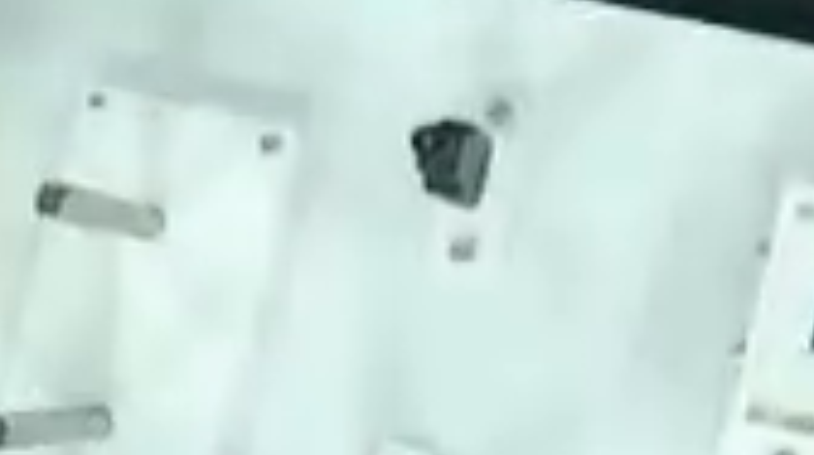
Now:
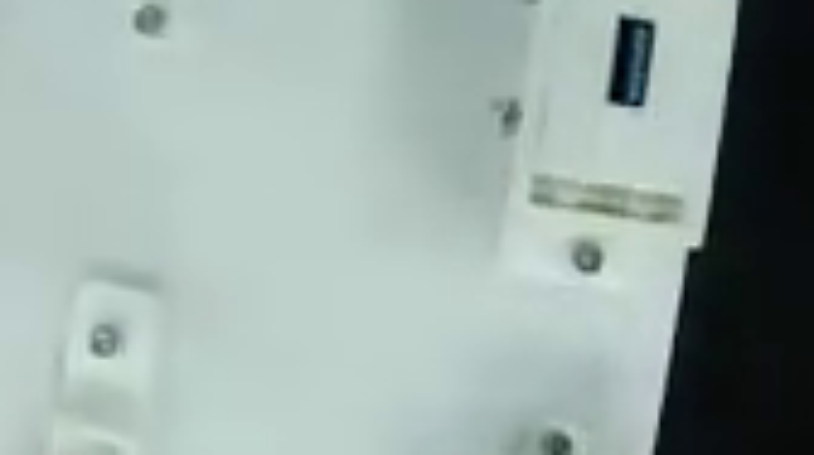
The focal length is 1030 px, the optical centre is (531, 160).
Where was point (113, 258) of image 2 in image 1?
[412, 429]
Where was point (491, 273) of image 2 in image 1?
out of view
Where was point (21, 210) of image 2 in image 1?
[342, 382]
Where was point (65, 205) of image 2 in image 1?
[379, 383]
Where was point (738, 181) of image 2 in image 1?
out of view
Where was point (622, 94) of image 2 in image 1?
out of view
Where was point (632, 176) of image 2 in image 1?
out of view
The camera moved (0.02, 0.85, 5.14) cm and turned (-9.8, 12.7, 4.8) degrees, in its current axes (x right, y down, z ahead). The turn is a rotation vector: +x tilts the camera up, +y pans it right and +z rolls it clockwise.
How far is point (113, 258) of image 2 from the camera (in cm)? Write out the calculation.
Match in image 1: (412, 429)
Lens distortion: too large to triangulate
Depth by eye ≈ 16.4 cm
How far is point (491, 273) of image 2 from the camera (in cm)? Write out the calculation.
Match in image 1: out of view, so can't triangulate
Depth by eye ≈ 16.6 cm
